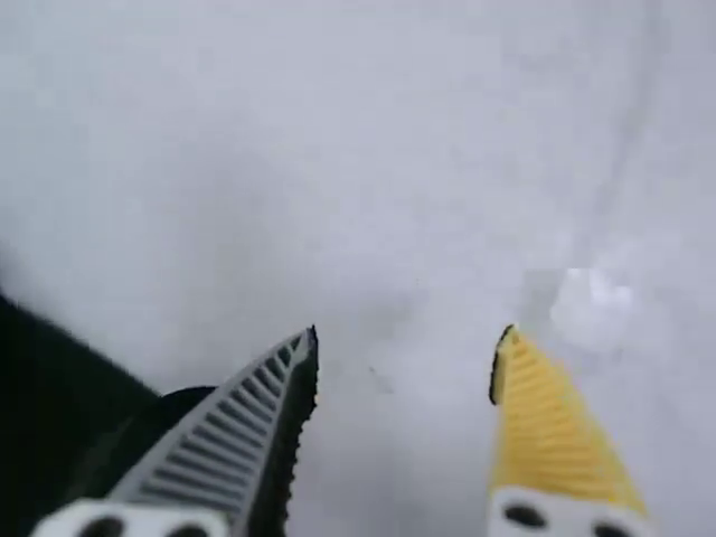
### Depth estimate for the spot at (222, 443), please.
89 mm from the camera.

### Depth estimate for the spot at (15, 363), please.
I'd estimate 267 mm.

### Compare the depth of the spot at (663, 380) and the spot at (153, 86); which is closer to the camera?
That would be the spot at (663, 380).

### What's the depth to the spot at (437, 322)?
Its depth is about 193 mm.

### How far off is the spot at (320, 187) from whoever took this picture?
Depth: 196 mm.

